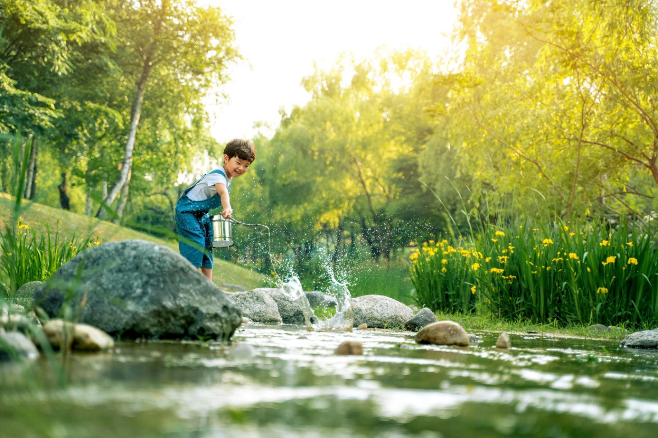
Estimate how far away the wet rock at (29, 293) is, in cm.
725.8
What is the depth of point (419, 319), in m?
7.043
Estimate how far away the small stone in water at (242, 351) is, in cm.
318.5
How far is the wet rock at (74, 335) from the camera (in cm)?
293.4
